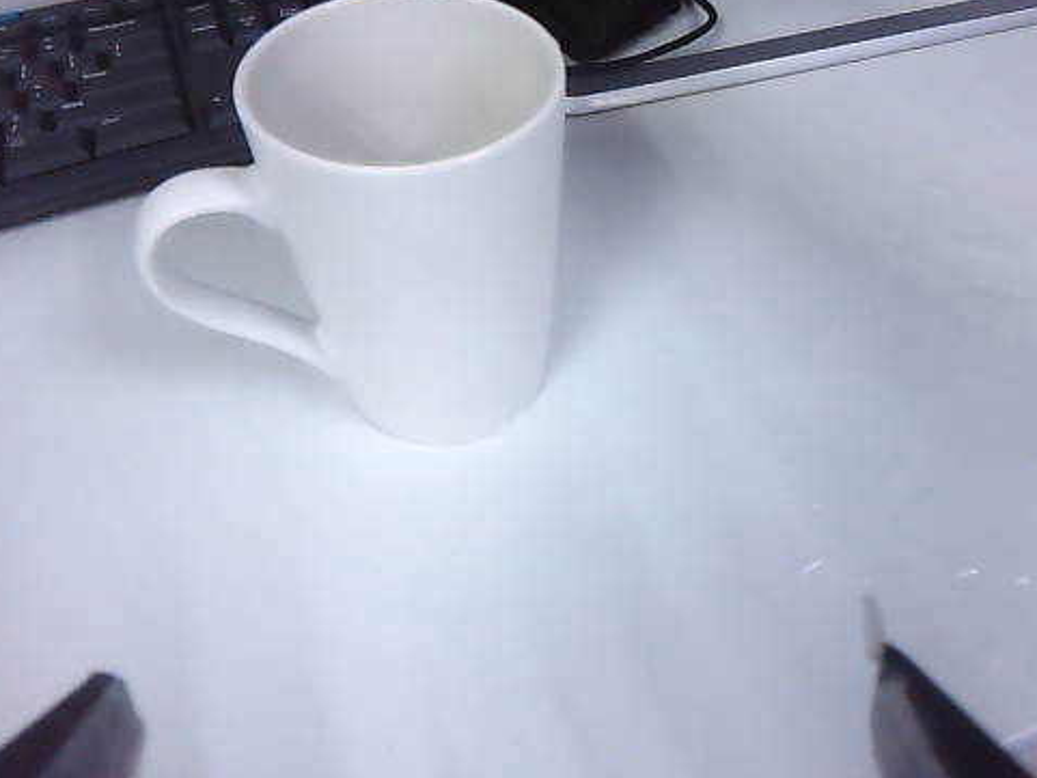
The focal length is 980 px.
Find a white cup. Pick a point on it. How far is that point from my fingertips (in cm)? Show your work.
Where the fingertips would meet: at (493, 692), depth ~ 9.5 cm
White cup: at (402, 108), depth ~ 30.5 cm
Ahead = object depth - fingertip depth = 30.5 - 9.5 = 21.0 cm
Right of the fingertips ~ -4.9 cm
Down from the fingertips ~ -9.8 cm
Distance = sqrt(ahead**2 + right**2 + down**2) = sqrt(21.0**2 + (-4.9)**2 + (-9.8)**2) = 23.7 cm
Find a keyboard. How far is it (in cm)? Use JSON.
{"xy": [26, 115], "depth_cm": 40.4}
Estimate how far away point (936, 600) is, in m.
0.291
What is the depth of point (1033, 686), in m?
0.274
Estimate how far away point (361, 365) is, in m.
0.298
